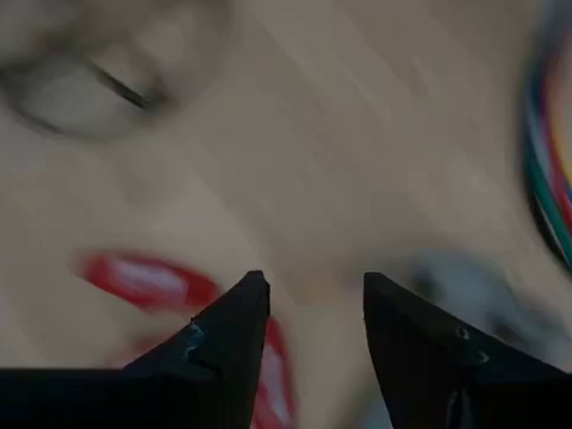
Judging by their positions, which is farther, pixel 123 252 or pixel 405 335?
pixel 123 252

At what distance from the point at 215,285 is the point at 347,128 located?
0.115 m

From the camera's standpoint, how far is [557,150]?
0.215m

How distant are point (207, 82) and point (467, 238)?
17.2cm

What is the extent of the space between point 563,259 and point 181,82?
9.27 inches

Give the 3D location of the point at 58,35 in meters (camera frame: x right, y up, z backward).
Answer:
(-0.140, 0.110, -0.234)

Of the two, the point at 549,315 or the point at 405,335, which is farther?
the point at 549,315

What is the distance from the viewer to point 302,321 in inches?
8.17

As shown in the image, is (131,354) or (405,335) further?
(131,354)

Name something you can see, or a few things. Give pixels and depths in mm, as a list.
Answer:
- red-handled drivers [143,280]: 211 mm

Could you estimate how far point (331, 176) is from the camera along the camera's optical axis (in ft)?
0.718

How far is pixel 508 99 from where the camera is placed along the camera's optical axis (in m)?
0.224

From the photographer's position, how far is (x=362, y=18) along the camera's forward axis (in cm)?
23.2

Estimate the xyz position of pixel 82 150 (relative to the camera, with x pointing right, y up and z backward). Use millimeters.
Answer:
(-119, 37, -223)

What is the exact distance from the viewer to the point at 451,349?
0.206ft

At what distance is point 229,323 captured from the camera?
0.072 metres

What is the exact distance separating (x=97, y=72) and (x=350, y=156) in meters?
0.160

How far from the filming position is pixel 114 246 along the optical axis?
21.5 centimetres
